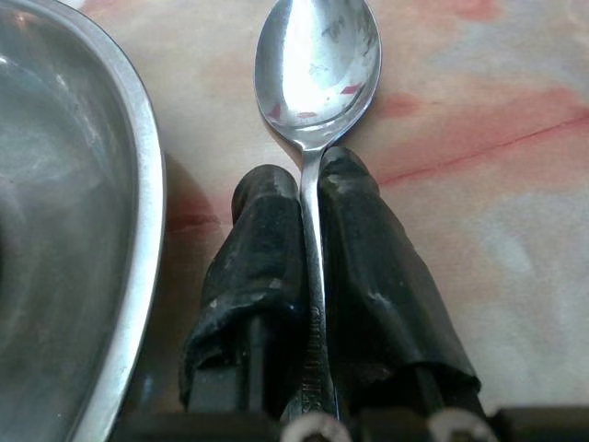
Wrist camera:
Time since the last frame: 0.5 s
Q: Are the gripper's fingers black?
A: Yes, the gripper's fingers are black.
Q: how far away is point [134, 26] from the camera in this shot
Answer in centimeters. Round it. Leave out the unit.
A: 15
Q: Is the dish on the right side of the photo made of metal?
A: The metal dish is on the left.
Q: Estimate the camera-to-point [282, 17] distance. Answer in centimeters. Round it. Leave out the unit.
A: 12
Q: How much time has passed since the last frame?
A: 0.5 s
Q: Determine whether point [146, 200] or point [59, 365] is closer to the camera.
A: point [146, 200]
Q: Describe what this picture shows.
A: A gripper with two black fingers is at the handle of a shiny metal spoon, above a pale surface with reddish streaks, with part of a metal dish on the left.
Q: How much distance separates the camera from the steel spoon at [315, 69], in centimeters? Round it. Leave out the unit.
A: 12
